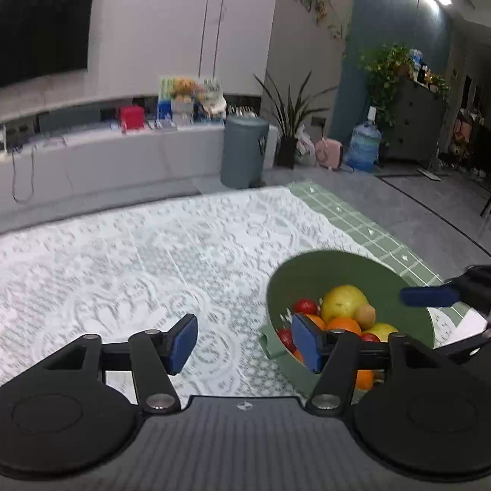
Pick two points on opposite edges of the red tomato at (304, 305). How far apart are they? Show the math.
True span ≈ 3.0 cm
Endpoints: (293, 305), (317, 307)
Apparent span = sqrt((317 - 293)^2 + (307 - 305)^2) = 24 px
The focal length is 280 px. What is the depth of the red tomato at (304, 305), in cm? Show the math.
Depth = focal length * true span / apparent span = 280 * 3.0 / 24 = 35.0 cm
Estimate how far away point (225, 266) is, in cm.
42.1
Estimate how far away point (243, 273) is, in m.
0.413
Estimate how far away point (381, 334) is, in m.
0.266
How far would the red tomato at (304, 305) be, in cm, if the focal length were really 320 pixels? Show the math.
Depth = focal length * true span / apparent span = 320 * 3.0 / 24 = 40.0 cm
